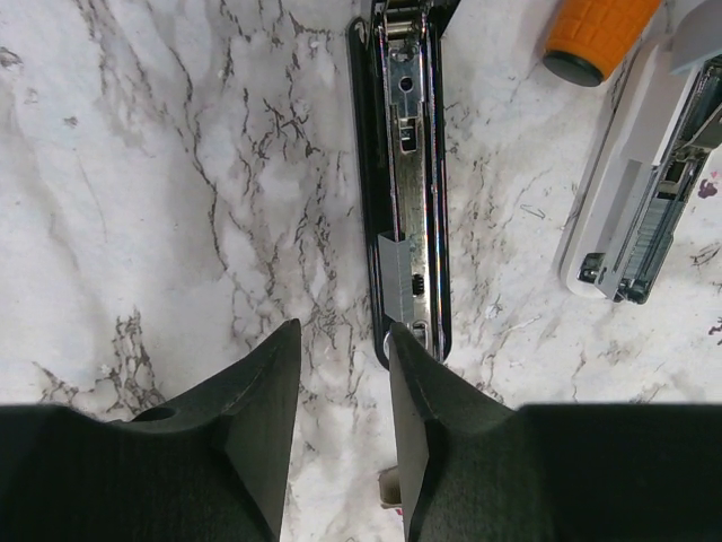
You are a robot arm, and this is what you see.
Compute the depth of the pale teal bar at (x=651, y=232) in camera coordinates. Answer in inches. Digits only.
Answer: 6.7
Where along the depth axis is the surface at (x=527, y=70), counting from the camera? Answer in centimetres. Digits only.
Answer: 16.4
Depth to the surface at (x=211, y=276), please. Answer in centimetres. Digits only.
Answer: 19.2
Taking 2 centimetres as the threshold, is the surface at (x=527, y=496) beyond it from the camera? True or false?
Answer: True
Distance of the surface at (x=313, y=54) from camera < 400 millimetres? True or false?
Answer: True
